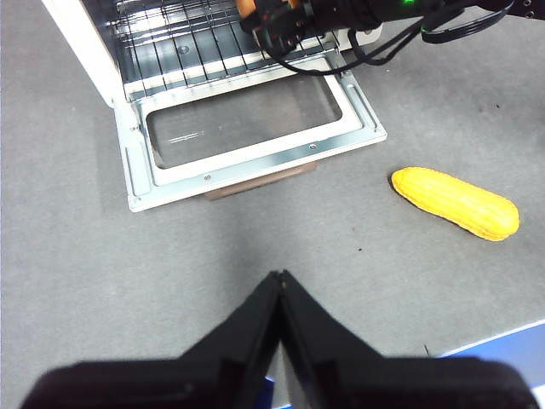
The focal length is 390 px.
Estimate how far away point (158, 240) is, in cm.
44.1
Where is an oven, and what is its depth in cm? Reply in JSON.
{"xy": [85, 43], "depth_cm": 40.2}
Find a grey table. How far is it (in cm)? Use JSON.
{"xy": [102, 281], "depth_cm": 42.3}
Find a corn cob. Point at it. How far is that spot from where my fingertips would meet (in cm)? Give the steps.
Where the fingertips would meet: at (282, 297), depth: about 12.3 cm
Corn cob: at (456, 204), depth: about 40.8 cm
Forward = object depth - fingertip depth = 40.8 - 12.3 = 28.5 cm
Right of the fingertips: about 18.6 cm
Down from the fingertips: about -3.1 cm
Distance = sqrt(forward^2 + right^2 + down^2) = sqrt(28.5^2 + 18.6^2 + (-3.1)^2) = 34.2 cm
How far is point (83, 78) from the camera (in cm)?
54.4
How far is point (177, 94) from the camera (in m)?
0.474
